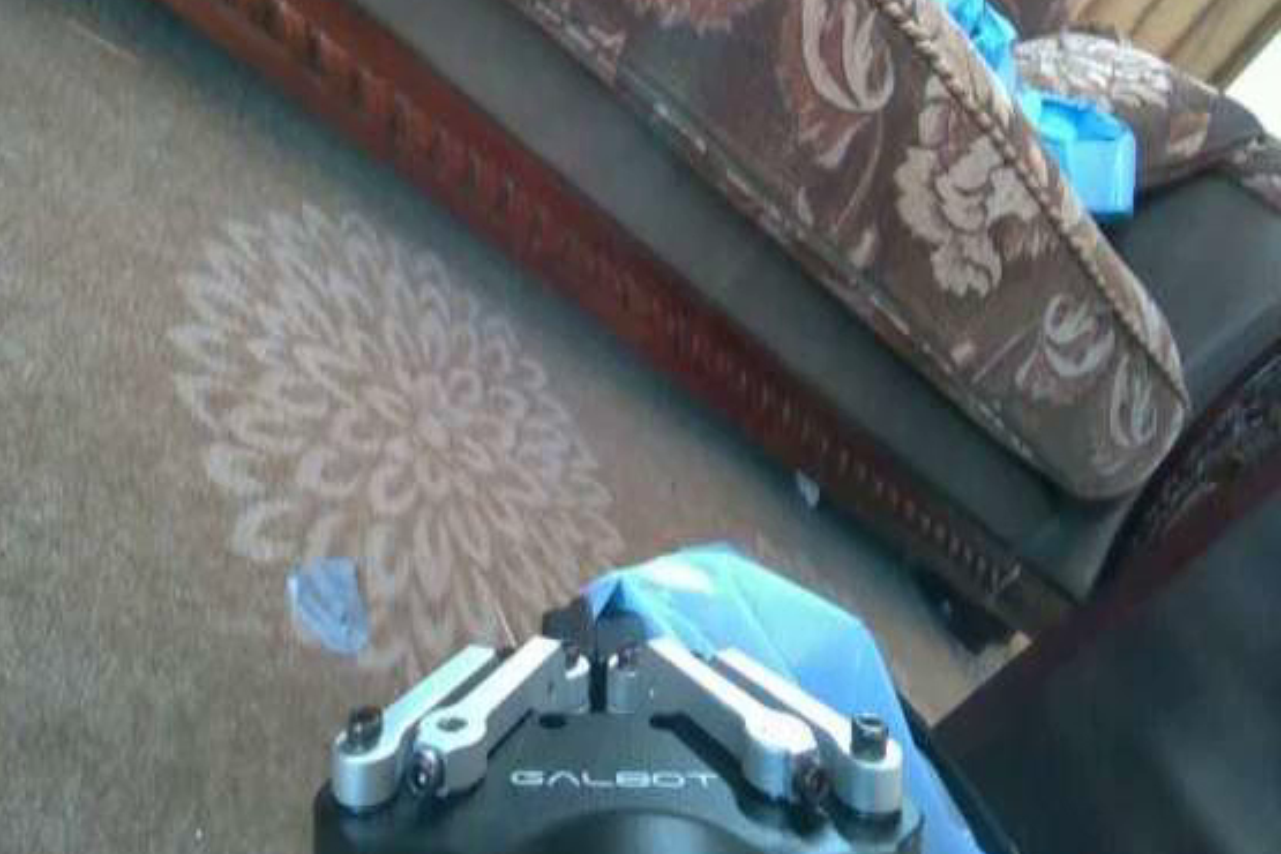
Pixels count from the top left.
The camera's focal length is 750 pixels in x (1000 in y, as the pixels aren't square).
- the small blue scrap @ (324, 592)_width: 0.047 meters.
